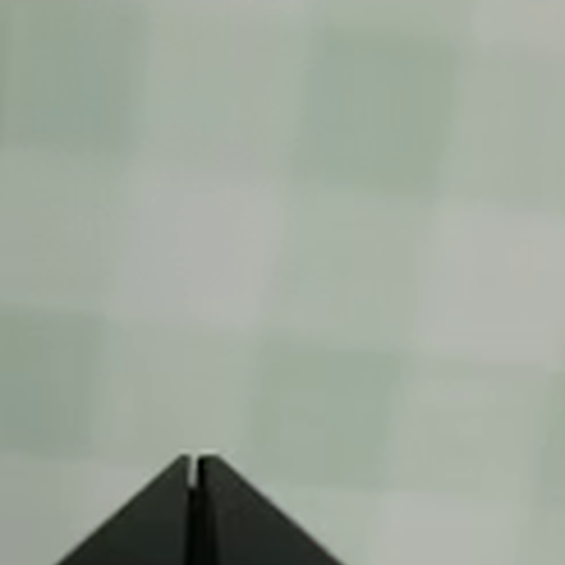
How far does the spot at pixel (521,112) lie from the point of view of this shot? about 11 in
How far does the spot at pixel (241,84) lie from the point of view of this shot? about 10 in
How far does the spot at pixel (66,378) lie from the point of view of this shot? about 11 in
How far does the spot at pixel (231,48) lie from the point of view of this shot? about 10 in
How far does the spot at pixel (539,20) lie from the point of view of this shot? about 11 in
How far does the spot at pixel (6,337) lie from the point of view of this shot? about 11 in
